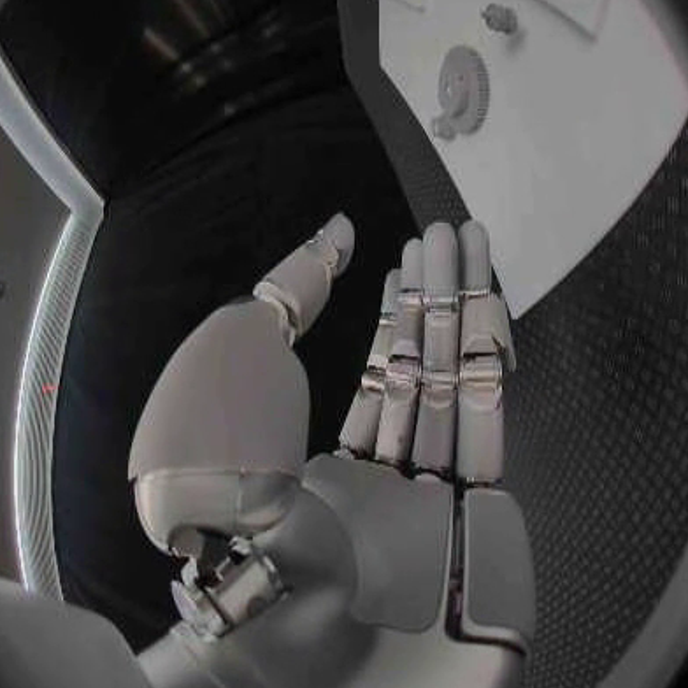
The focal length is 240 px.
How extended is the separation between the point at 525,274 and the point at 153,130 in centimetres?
198.7

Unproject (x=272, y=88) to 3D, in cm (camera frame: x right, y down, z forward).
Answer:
(-46.2, -138.1, 118.2)

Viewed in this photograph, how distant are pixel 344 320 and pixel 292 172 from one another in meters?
0.997

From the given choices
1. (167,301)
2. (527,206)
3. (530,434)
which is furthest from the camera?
(167,301)

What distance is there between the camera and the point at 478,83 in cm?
11.4

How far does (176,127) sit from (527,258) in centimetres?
195.3

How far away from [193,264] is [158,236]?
0.371 meters

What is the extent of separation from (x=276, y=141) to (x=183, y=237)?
0.809 m

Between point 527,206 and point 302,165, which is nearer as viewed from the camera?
point 527,206

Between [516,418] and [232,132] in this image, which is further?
[232,132]

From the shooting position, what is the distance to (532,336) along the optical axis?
0.529 feet

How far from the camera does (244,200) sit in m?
1.276

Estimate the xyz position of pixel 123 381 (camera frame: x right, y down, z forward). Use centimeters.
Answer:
(-126.3, 20.7, 100.2)

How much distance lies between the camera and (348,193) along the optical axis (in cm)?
131.9

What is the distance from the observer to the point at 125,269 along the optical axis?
1141 millimetres

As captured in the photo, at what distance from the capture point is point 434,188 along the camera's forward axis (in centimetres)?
26.5

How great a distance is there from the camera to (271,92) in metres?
1.204

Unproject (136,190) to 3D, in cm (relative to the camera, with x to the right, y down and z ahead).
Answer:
(-158.2, -91.5, 121.1)

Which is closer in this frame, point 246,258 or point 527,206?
point 527,206

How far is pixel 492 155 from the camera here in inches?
5.68

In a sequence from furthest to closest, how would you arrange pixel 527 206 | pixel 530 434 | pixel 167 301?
1. pixel 167 301
2. pixel 530 434
3. pixel 527 206

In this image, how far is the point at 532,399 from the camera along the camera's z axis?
173mm

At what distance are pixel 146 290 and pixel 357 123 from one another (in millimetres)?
1674
